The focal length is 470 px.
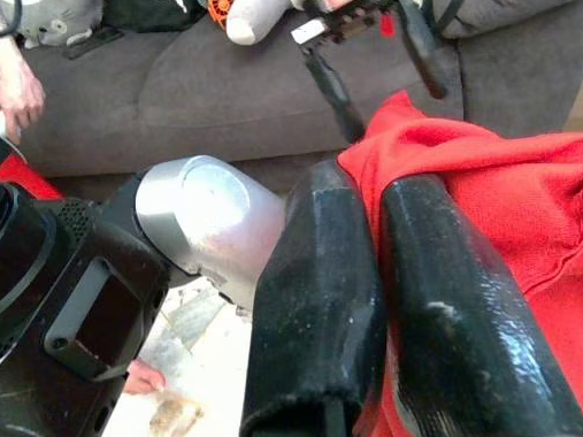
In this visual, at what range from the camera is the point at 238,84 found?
89.8 centimetres

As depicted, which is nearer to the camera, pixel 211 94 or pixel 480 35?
pixel 480 35

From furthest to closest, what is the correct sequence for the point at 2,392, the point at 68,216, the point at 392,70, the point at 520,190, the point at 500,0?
the point at 392,70 → the point at 500,0 → the point at 68,216 → the point at 2,392 → the point at 520,190

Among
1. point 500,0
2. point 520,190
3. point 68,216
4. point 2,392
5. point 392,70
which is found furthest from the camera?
point 392,70

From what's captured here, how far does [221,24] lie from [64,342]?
0.879 meters

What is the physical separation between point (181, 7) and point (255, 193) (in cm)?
95.4

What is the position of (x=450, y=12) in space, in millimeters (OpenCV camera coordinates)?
(255, -332, 714)

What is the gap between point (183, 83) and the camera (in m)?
0.942

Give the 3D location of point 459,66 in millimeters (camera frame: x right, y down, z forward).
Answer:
(297, -270, 790)

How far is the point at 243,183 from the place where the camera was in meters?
0.318

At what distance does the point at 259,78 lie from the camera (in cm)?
88.3

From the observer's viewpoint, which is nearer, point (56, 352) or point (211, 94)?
point (56, 352)

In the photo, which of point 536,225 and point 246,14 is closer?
point 536,225

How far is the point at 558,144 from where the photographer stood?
0.271ft

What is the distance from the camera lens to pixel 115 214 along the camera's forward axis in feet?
0.925

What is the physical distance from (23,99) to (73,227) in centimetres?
79.4

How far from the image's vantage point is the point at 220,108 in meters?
0.918

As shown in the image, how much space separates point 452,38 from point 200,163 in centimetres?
62.5

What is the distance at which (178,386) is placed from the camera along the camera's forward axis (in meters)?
0.929

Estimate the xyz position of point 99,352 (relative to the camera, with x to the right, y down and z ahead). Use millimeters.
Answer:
(-82, 57, 207)

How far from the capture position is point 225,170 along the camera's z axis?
1.039 ft

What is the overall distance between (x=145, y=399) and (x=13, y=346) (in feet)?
2.699

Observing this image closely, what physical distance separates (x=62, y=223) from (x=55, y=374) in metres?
0.070
